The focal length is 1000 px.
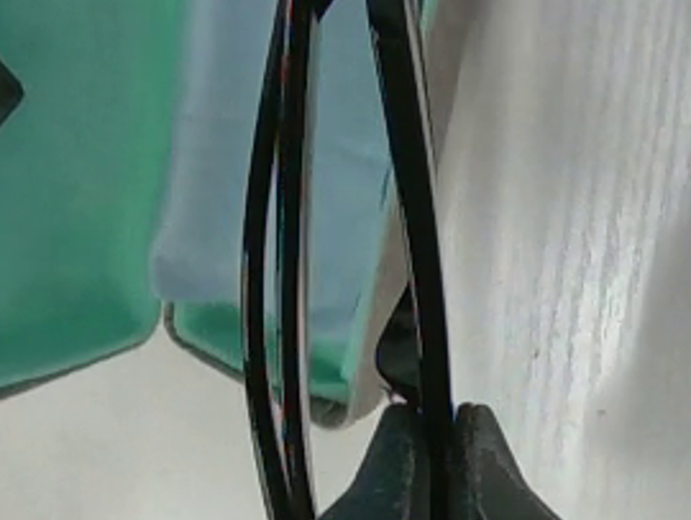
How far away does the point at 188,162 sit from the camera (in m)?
0.26

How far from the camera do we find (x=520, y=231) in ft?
0.76

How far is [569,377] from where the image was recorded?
0.23 meters

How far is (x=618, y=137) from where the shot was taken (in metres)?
0.21

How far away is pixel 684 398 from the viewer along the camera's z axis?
21.5 centimetres

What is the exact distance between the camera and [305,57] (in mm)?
123

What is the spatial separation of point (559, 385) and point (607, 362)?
0.01 metres

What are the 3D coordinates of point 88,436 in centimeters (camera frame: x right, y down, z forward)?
(-8.4, 5.9, 33.8)

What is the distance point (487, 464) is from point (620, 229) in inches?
4.60

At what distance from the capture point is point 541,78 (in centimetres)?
22.0

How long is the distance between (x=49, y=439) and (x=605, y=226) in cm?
21.7

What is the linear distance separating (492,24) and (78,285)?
4.66 inches

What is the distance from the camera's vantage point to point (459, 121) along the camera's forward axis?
0.768 feet

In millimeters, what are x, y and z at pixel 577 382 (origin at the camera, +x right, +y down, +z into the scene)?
(55, 29, 230)

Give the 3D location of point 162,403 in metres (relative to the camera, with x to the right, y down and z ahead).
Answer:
(-0.055, 0.044, 0.314)

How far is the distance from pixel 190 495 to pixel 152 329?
0.07 meters

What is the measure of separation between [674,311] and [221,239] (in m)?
0.12

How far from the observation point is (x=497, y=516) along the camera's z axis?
0.317ft
